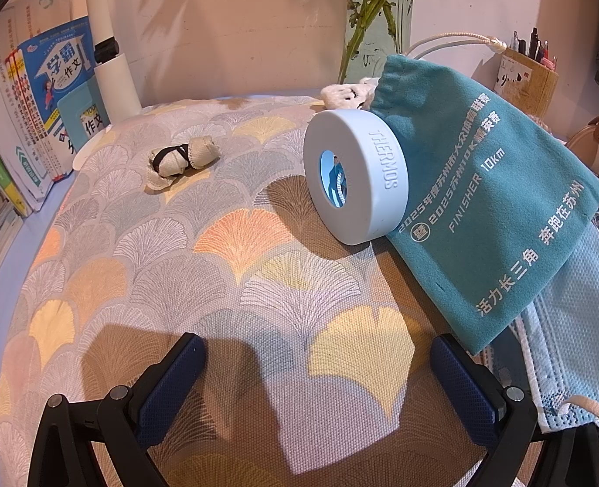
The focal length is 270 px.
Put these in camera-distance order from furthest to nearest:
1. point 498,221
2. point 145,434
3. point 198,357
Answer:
1. point 198,357
2. point 498,221
3. point 145,434

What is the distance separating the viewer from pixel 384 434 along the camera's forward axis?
0.080 metres

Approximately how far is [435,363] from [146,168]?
250 mm

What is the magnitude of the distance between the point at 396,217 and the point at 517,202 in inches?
2.04

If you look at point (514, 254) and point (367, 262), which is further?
point (367, 262)

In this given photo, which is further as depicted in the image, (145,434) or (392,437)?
(392,437)

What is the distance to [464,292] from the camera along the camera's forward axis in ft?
0.290

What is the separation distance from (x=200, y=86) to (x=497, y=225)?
0.394 meters

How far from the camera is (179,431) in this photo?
3.23 inches

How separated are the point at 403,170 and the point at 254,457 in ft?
0.418

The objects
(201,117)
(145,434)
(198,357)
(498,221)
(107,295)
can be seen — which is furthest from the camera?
(201,117)

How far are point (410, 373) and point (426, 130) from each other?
0.108 meters

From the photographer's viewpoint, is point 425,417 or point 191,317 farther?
point 191,317

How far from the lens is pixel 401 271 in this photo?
0.127m

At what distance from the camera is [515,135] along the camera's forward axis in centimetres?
7.5

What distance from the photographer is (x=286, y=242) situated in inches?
5.58

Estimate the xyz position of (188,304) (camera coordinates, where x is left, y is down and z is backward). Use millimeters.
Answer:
(55, 29, -120)

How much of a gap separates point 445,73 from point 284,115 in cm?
18.1

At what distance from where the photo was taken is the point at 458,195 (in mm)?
92

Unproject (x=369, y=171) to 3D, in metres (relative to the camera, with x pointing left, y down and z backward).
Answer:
(-0.026, -0.027, -0.095)

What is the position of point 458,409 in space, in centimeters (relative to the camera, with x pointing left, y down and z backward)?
(-5.6, 5.8, -6.9)

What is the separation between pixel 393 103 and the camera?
11.6 centimetres

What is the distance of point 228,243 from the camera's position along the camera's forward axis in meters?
0.144
